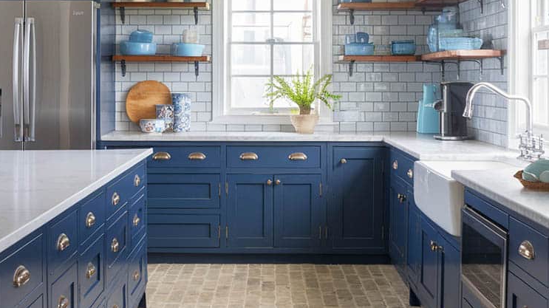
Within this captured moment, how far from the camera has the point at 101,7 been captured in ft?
16.3

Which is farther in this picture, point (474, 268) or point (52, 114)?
point (52, 114)

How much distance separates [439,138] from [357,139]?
609mm

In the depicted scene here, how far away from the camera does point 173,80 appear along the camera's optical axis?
5.57 metres

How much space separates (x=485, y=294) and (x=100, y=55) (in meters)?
3.42

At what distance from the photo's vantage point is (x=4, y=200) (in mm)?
2249

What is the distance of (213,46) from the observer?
551 cm

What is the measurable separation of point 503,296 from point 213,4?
3.78 metres

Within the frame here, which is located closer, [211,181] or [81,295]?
[81,295]

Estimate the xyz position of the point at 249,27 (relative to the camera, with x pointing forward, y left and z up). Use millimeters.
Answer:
(5608, 215, 1082)

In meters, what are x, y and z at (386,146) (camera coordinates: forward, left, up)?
(4.96, -0.84, 0.06)

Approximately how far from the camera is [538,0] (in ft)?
12.7

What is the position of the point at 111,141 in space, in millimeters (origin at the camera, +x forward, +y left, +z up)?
(4991, 1232, 96)

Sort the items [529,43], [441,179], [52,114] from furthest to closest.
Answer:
[52,114]
[529,43]
[441,179]

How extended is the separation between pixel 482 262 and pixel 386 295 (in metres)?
1.80

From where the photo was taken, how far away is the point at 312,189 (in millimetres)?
5022

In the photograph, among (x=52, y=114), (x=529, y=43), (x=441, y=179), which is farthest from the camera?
(x=52, y=114)

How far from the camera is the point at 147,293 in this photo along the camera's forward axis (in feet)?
14.3

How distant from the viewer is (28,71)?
477 cm

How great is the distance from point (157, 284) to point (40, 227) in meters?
2.55

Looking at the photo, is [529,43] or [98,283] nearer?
[98,283]

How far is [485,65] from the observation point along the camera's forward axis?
4.52 m

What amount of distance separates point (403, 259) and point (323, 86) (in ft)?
5.67
